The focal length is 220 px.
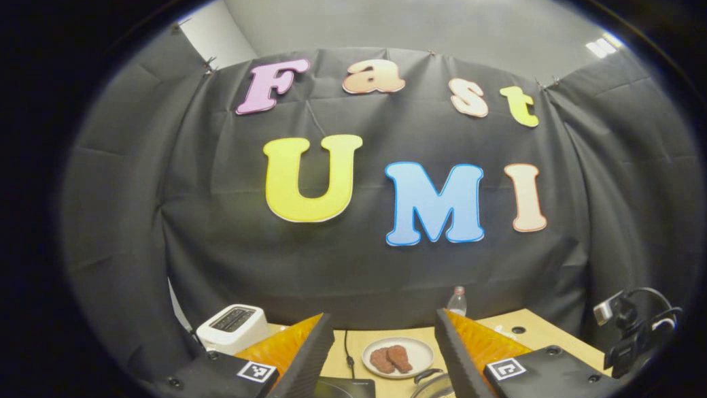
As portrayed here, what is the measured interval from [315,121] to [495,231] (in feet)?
2.495

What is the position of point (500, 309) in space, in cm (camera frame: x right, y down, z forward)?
(55.8, 47.6, 58.6)

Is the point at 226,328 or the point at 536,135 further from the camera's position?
the point at 536,135

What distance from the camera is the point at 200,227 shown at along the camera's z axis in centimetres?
68.2

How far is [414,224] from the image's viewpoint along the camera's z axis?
0.651 m

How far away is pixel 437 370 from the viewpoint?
355 mm

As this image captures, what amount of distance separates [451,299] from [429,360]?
0.730 feet

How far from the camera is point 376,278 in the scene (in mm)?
654

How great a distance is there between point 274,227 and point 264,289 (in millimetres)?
261

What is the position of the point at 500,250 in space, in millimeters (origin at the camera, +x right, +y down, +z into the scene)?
(507, 192, 607)

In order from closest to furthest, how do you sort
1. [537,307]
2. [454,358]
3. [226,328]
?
[454,358] < [226,328] < [537,307]

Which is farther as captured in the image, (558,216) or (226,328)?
(558,216)

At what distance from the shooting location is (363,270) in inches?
25.91

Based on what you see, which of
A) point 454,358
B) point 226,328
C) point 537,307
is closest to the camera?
point 454,358

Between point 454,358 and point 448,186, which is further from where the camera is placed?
point 448,186

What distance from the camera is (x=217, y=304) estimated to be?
0.640m

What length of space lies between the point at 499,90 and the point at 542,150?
0.341 metres

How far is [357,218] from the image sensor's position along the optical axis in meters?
0.663

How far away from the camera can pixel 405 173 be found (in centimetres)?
66.1

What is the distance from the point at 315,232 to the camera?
671 millimetres

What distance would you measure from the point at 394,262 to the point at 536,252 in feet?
1.871

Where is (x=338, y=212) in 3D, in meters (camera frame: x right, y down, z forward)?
(-0.048, 0.047, 0.667)

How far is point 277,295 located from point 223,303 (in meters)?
0.265
